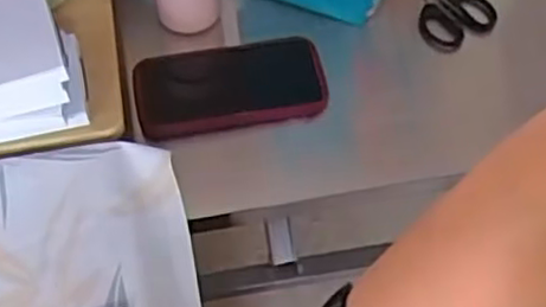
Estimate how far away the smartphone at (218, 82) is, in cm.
72.5
